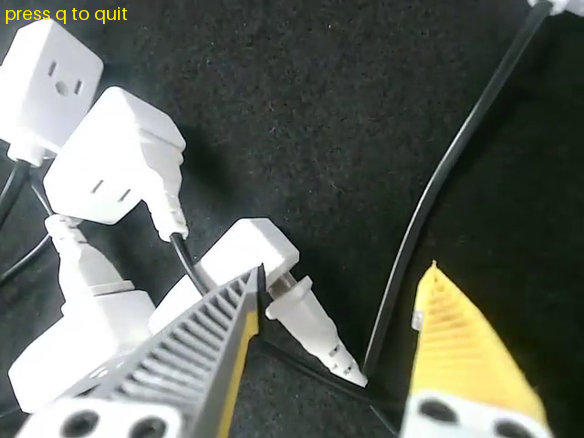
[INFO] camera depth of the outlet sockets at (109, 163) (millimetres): 147
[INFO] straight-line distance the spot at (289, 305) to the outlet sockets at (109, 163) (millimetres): 80
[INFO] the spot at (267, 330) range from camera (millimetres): 150
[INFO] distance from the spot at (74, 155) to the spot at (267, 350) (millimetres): 96
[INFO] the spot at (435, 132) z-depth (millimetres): 145
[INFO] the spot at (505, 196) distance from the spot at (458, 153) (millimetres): 21
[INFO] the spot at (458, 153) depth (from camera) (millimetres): 143
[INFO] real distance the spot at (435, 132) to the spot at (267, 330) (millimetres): 92
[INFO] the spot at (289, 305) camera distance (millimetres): 132
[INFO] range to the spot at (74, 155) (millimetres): 147
